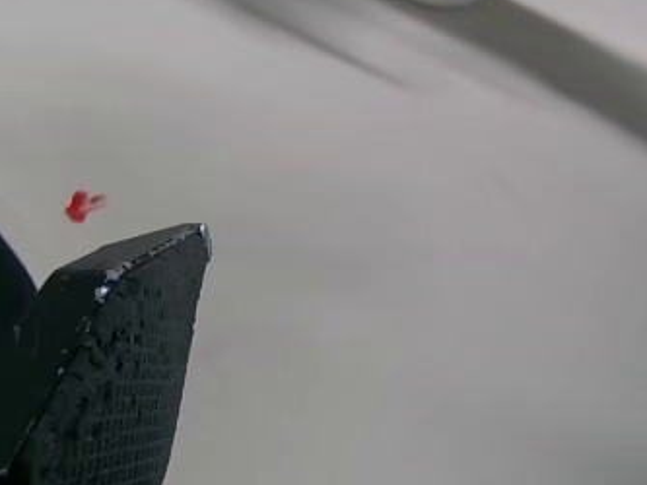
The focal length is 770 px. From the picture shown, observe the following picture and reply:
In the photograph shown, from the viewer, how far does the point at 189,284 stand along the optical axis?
3.99 inches

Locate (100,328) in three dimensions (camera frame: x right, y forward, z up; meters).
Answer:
(-0.020, 0.071, -0.008)

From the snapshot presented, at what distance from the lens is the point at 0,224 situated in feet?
0.784

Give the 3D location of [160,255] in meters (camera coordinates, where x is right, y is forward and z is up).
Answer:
(-0.018, 0.087, -0.001)

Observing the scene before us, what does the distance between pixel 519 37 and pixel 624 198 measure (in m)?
0.111

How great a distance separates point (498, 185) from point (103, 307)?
0.256 meters

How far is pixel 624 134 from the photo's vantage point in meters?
0.359

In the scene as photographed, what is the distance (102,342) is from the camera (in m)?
0.072

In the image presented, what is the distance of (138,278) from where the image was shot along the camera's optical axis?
0.079 m

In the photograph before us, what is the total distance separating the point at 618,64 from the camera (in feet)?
1.312

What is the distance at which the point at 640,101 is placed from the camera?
0.381 metres

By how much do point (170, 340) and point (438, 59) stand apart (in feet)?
0.956

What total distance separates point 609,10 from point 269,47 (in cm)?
23.0

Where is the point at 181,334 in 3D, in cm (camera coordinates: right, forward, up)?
(-1.7, 9.7, -1.1)

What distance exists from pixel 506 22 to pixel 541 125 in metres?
0.080

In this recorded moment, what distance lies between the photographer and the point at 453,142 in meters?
0.320

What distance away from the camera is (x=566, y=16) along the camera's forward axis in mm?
417
